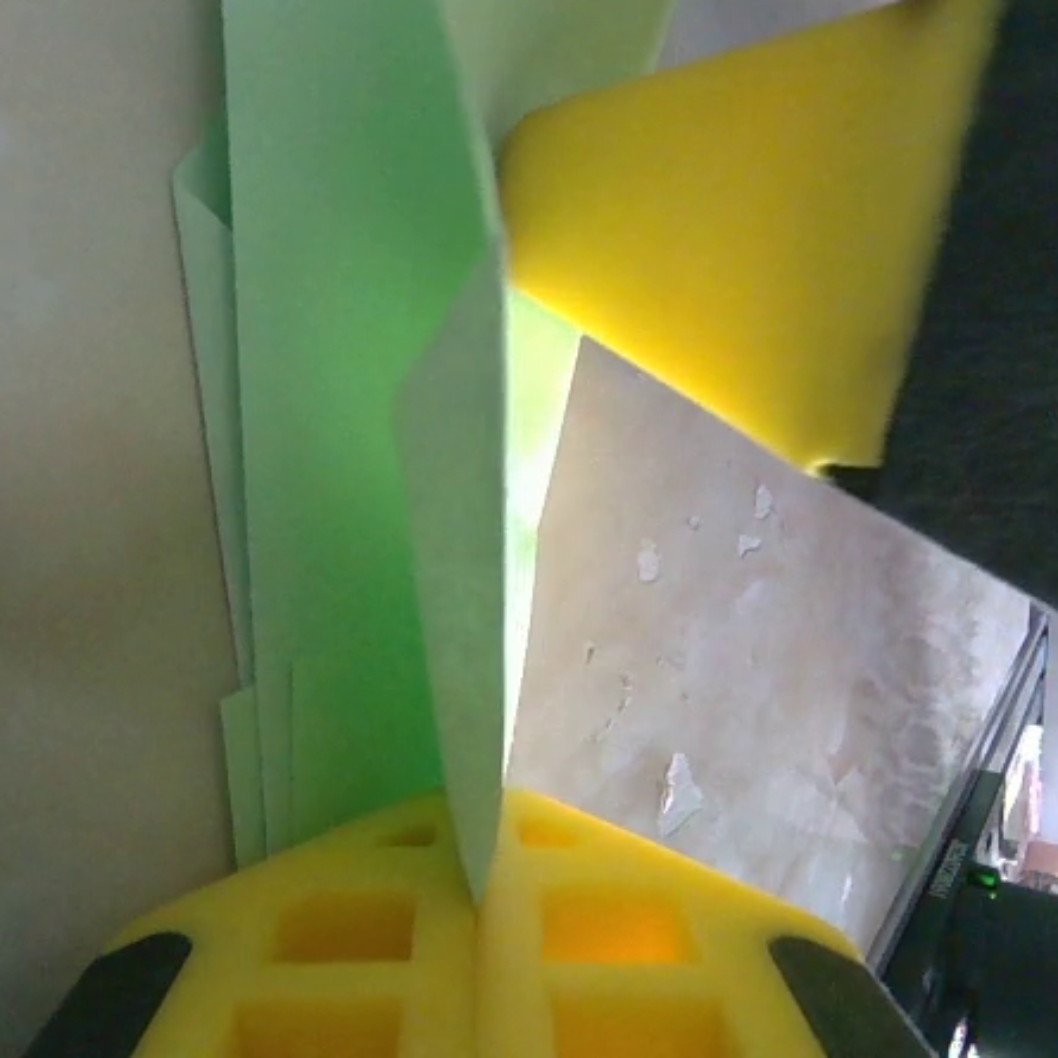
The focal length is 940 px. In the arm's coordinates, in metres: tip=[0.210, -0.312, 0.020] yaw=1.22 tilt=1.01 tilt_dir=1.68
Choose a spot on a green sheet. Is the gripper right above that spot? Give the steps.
Green sheet: pixel (393, 46)
Going straight down, the gripper lands at: (408, 815)
Error right in the image ≈ -0.013 m
Error up in the image ≈ 0.073 m
Image right, in the arm's axes = (cos(yaw), sin(yaw)) = (cos(1.22), sin(1.22)) = (0.344, 0.939)
Image up, in the arm's axes = (-sin(yaw), cos(yaw)) = (-0.939, 0.344)
Move = error right × image right + error up × image up = -0.013 × (0.344, 0.939) + 0.073 × (-0.939, 0.344) = (-0.073, 0.013) m
New position = tip + move = (0.210, -0.312) + (-0.073, 0.013) = (0.137, -0.299) m
Length of the move = √((-0.073)² + 0.013²) = 0.074 m
Lined up (within 0.02 m)? 0.074 ≥ 0.02, so no
